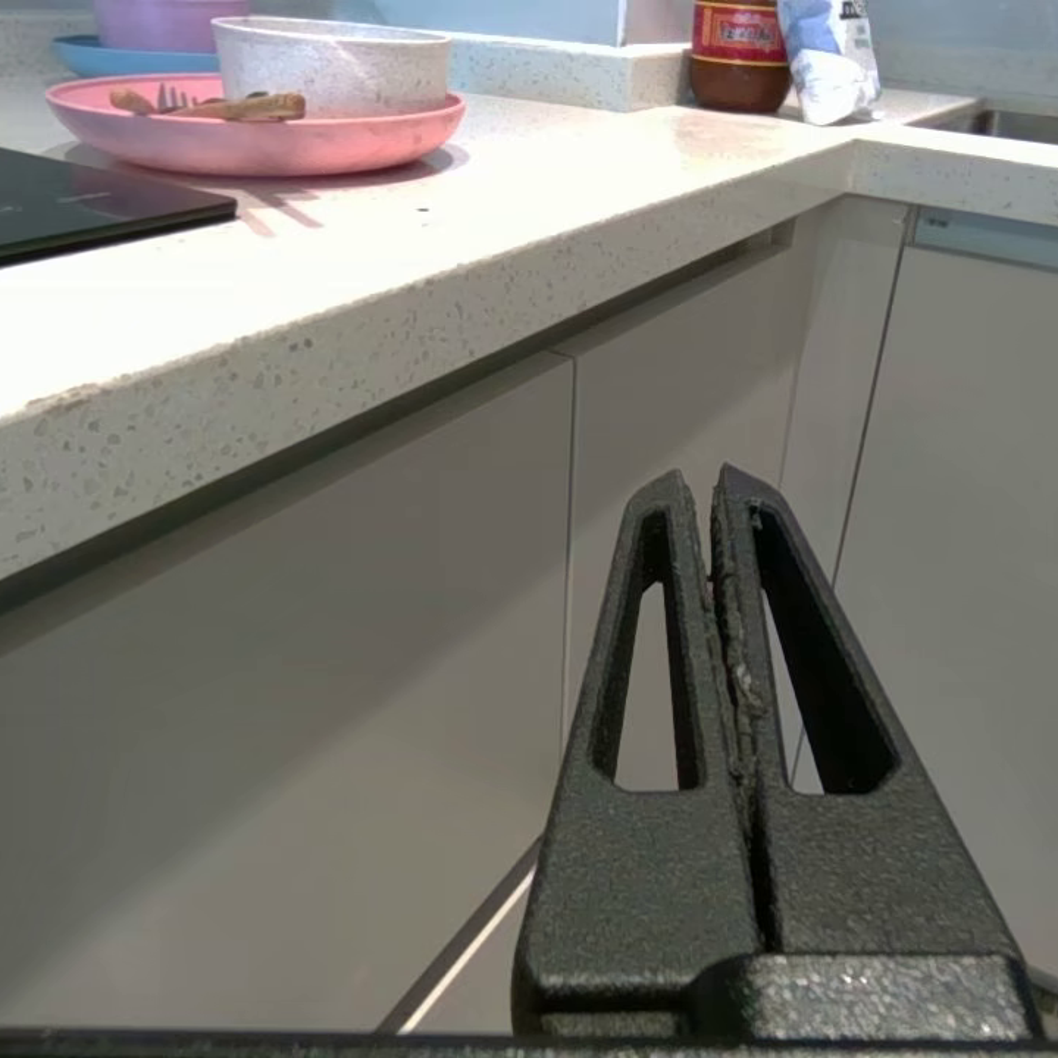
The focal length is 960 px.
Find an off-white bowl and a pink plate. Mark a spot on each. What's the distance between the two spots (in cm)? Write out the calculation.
Off-white bowl: at (365, 71), depth ≈ 43.7 cm
Pink plate: at (188, 144), depth ≈ 41.6 cm
Difference across the image ≈ 8.4 cm
Depth difference = 43.7 - 41.6 = 2.1 cm
Distance = √(difference across the image² + depth difference²) = √(8.4² + 2.1²) = 8.7 cm
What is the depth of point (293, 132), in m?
0.42
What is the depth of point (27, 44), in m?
0.76
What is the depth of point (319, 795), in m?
0.41
